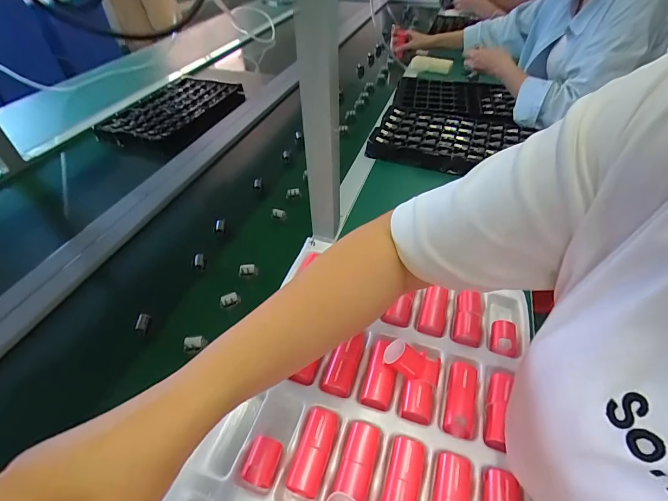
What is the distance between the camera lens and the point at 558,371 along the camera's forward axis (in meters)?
0.235

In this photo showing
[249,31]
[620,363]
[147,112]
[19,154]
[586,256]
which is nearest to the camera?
[620,363]

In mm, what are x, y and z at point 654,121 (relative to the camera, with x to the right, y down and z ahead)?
(175, -71, 194)

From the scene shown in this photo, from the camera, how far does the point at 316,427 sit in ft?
1.161

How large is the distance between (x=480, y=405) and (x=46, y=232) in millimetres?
972

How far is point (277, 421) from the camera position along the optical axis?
0.384 m

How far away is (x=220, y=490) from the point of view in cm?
32.7

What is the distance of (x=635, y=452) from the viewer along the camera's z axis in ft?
0.610

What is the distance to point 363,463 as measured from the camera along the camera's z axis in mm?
328

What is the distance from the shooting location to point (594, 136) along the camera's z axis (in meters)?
0.219

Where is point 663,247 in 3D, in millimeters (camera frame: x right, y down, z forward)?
(179, -2, 192)

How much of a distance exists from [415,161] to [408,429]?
54.0 cm

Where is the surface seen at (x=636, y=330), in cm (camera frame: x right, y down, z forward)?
(16.9, 4.5, 19.7)

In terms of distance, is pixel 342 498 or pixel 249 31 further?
pixel 249 31

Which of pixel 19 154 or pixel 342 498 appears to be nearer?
pixel 342 498

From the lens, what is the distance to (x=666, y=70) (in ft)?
0.658

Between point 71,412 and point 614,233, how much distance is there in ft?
3.289

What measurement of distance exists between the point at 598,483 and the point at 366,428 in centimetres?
19.8

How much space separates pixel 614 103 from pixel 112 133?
0.944 metres

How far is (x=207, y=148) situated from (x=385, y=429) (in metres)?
0.686

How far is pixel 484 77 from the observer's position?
977 mm

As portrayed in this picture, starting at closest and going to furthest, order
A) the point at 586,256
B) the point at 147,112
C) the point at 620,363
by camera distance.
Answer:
the point at 620,363
the point at 586,256
the point at 147,112
